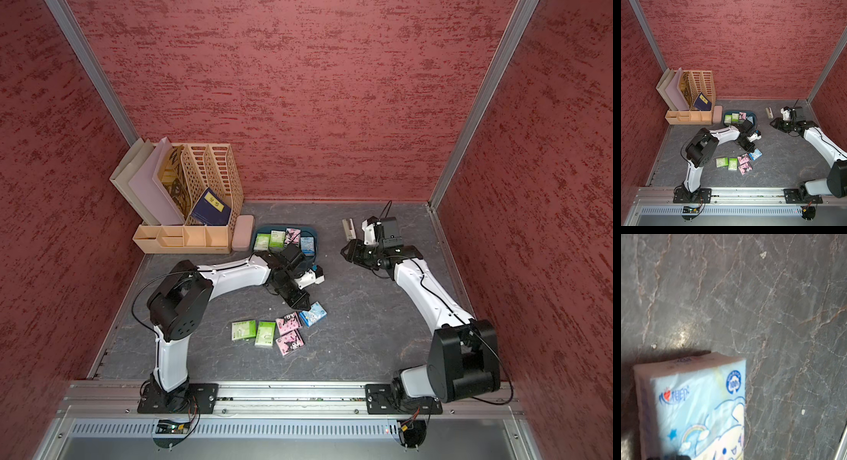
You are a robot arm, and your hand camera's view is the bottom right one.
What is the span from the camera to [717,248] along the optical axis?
0.129 m

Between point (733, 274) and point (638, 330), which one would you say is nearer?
point (638, 330)

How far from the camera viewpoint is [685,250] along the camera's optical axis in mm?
114

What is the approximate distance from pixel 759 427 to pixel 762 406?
0.015 meters

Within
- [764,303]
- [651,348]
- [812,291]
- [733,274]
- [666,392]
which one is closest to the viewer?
[666,392]

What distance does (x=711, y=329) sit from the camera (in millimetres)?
132

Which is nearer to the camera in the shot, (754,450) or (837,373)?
(754,450)

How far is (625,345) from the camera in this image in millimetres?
95

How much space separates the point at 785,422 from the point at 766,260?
0.118 metres

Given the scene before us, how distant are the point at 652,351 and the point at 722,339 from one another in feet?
0.156

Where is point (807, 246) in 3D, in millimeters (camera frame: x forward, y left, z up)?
(187, -52, 71)

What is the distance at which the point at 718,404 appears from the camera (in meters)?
0.105

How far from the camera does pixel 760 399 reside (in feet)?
0.555

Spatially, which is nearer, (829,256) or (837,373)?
(829,256)

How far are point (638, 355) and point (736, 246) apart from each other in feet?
0.285

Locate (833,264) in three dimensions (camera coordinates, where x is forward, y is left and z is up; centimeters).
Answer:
(21.4, -7.8, 6.5)

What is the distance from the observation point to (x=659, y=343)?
0.108 metres

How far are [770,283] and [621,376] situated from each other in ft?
0.381

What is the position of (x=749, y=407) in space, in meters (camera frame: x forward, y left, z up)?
(0.162, -0.009, -0.040)

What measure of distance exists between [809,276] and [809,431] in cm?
12.4

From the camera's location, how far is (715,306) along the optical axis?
0.132 m

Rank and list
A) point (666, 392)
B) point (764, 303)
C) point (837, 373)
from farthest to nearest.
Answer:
point (837, 373) → point (764, 303) → point (666, 392)

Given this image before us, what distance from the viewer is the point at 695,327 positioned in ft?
0.404
